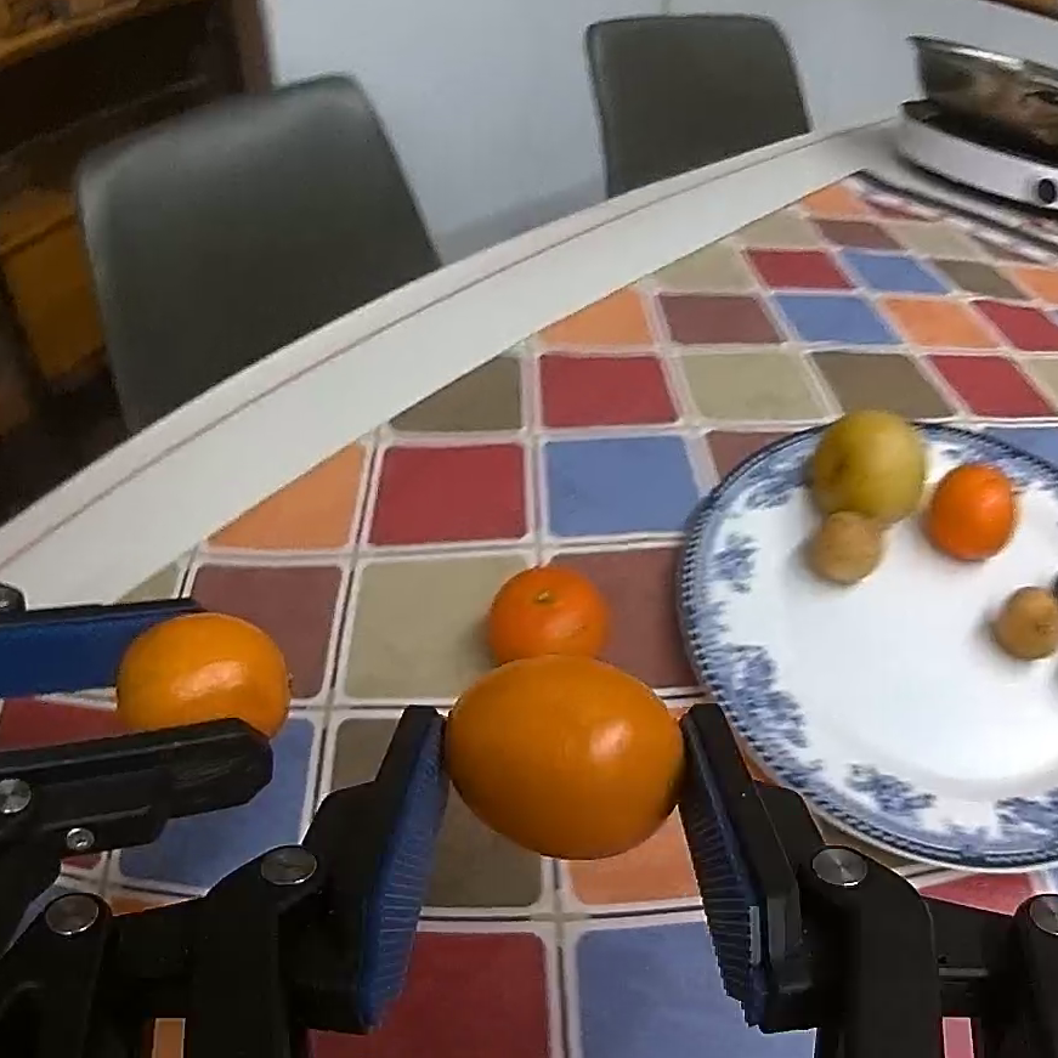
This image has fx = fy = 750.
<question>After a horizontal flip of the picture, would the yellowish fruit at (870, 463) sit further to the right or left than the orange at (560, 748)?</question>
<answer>left</answer>
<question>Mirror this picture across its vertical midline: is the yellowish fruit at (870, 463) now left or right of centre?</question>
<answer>left</answer>
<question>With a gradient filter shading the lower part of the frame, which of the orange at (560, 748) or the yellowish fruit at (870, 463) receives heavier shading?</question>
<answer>the orange</answer>
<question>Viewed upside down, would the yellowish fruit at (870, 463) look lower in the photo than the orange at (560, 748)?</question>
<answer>yes</answer>
